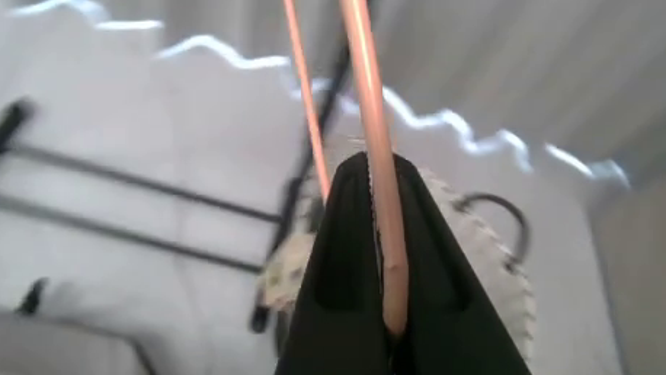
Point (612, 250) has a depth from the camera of 1.41 m.
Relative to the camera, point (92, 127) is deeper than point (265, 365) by 0.17 m.
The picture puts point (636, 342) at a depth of 1.25 m.
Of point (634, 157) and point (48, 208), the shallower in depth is point (48, 208).
